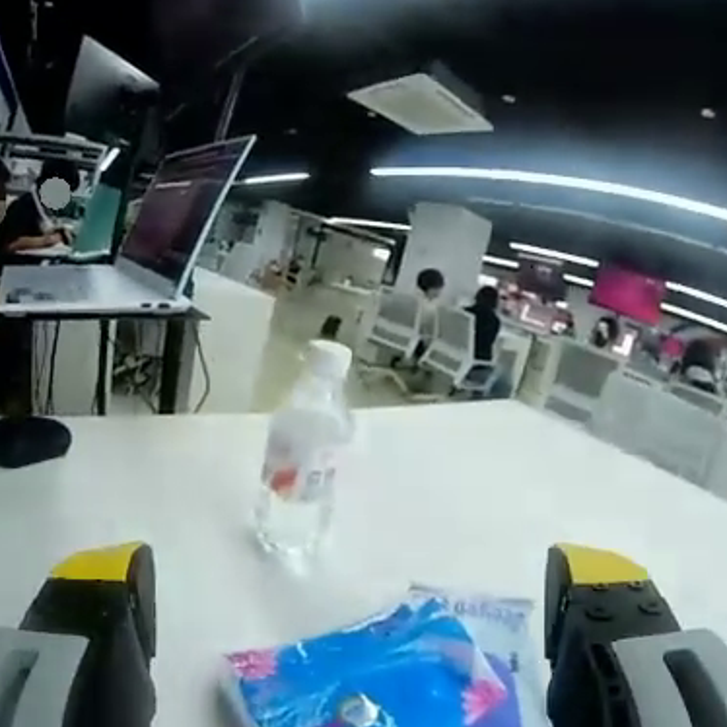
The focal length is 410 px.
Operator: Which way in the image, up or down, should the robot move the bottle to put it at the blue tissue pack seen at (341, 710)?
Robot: Down
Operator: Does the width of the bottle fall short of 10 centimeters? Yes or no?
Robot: Yes
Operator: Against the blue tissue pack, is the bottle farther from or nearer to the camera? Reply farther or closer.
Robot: Farther
